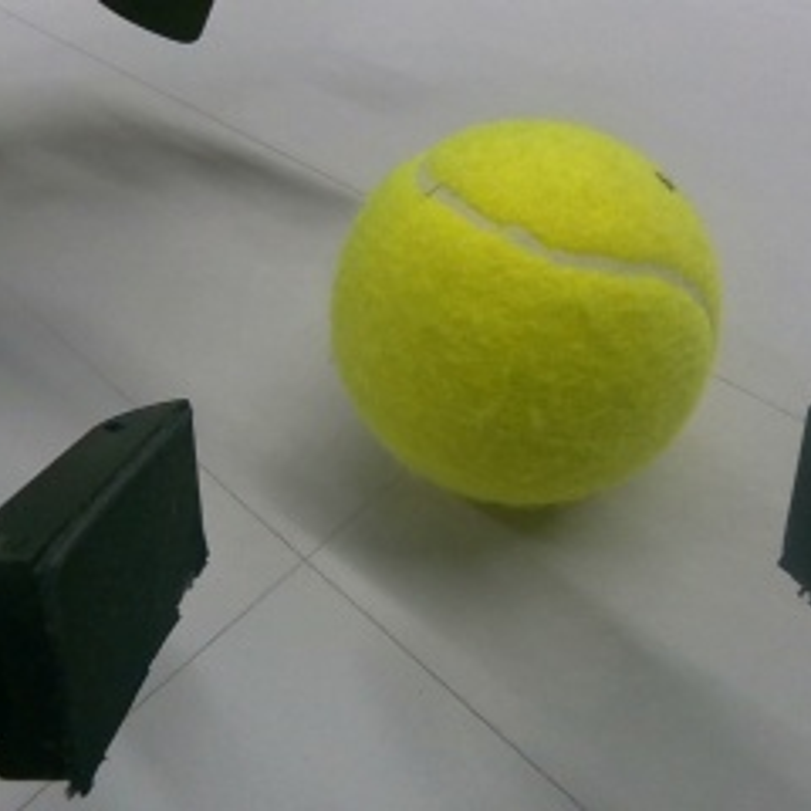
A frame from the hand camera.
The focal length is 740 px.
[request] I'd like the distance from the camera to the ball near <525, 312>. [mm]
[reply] 101
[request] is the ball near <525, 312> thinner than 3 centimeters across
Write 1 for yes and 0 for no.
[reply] 0
